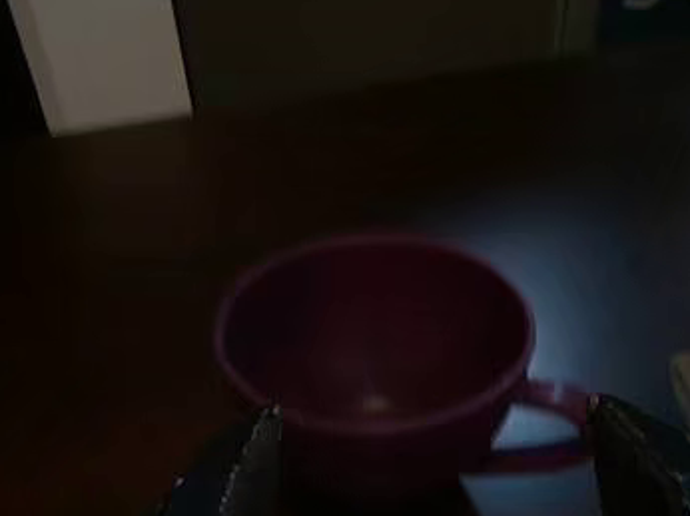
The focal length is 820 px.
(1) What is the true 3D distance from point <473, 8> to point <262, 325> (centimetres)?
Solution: Roughly 80.4 centimeters.
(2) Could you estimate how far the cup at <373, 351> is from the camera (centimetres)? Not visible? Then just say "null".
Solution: Roughly 28.4 centimeters.
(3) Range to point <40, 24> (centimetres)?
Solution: Roughly 84.8 centimeters.
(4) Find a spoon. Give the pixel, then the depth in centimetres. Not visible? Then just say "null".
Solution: null
